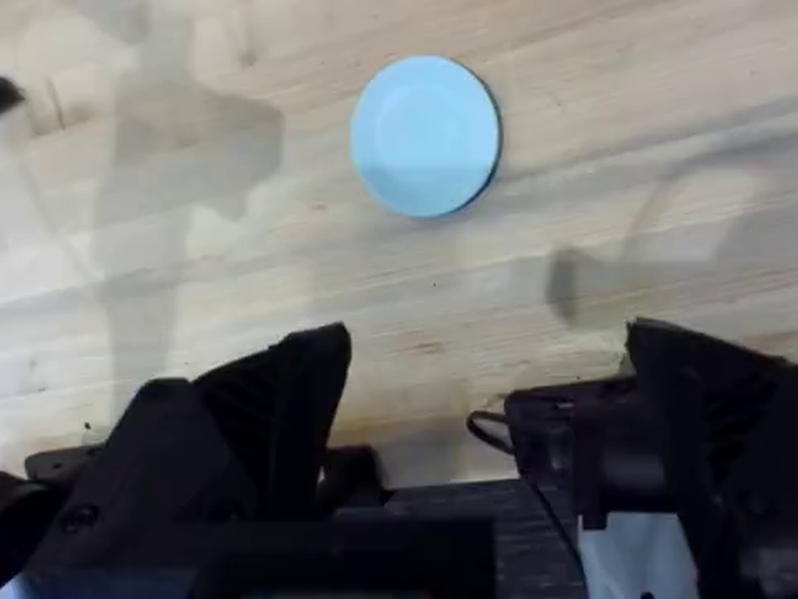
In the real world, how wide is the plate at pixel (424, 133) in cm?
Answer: It's about 11.7 centimeters across.
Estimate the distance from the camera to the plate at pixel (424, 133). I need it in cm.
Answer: Depth: 44.5 centimeters.
